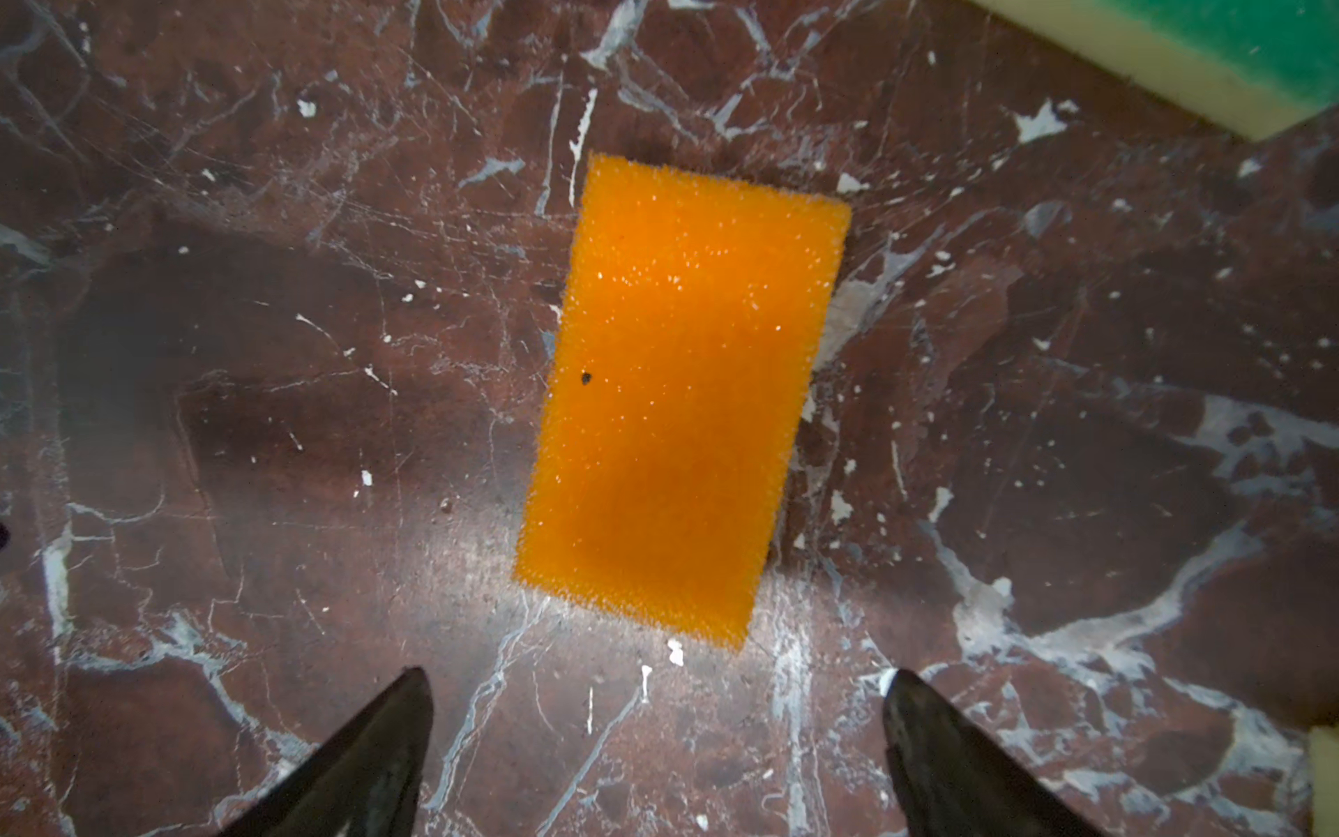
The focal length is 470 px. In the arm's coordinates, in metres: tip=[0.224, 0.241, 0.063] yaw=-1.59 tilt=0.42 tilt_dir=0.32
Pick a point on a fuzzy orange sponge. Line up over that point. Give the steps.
Fuzzy orange sponge: pixel (704, 259)
Going straight down, the gripper lands at: (674, 614)
Error right in the picture ≈ 0.007 m
Error up in the picture ≈ 0.086 m
Picture right, in the arm's axes = (cos(yaw), sin(yaw)) = (cos(-1.59), sin(-1.59)) = (-0.019, -1.000)
Picture up, in the arm's axes = (-sin(yaw), cos(yaw)) = (1.000, -0.019)
Move = error right · picture right + error up · picture up = 0.007 · (-0.019, -1.000) + 0.086 · (1.000, -0.019) = (0.086, -0.009) m
Goal = tip + move = (0.224, 0.241) + (0.086, -0.009) = (0.310, 0.232) m
Distance to move = √(0.086² + (-0.009)²) = 0.086 m
Lined up to begin with (within 0.02 m)? 0.086 ≥ 0.02, so no
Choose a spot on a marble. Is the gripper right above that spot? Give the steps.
Marble: pixel (290, 204)
Going straight down, the gripper lands at: (674, 614)
Error right in the picture ≈ -0.131 m
Error up in the picture ≈ 0.113 m
Picture right, in the arm's axes = (cos(yaw), sin(yaw)) = (cos(-1.59), sin(-1.59)) = (-0.019, -1.000)
Picture up, in the arm's axes = (-sin(yaw), cos(yaw)) = (1.000, -0.019)
Move = error right · picture right + error up · picture up = -0.131 · (-0.019, -1.000) + 0.113 · (1.000, -0.019) = (0.115, 0.129) m
Goal = tip + move = (0.224, 0.241) + (0.115, 0.129) = (0.339, 0.370) m
Distance to move = √(0.115² + 0.129²) = 0.173 m
Lined up (within 0.02 m)? 0.173 ≥ 0.02, so no
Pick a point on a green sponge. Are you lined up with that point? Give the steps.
Green sponge: pixel (1151, 39)
Going straight down, the gripper lands at: (674, 614)
Error right in the picture ≈ 0.111 m
Error up in the picture ≈ 0.133 m
Picture right, in the arm's axes = (cos(yaw), sin(yaw)) = (cos(-1.59), sin(-1.59)) = (-0.019, -1.000)
Picture up, in the arm's axes = (-sin(yaw), cos(yaw)) = (1.000, -0.019)
Move = error right · picture right + error up · picture up = 0.111 · (-0.019, -1.000) + 0.133 · (1.000, -0.019) = (0.131, -0.114) m
Goal = tip + move = (0.224, 0.241) + (0.131, -0.114) = (0.355, 0.127) m
Distance to move = √(0.131² + (-0.114)²) = 0.174 m
Lined up (within 0.02 m)? 0.174 ≥ 0.02, so no
